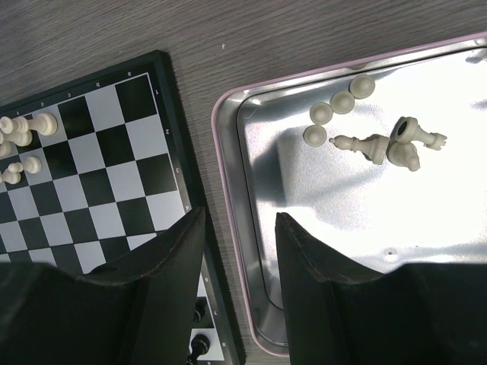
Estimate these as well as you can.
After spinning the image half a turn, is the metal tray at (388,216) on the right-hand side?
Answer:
no
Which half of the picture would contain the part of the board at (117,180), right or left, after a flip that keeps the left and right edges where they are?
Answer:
left
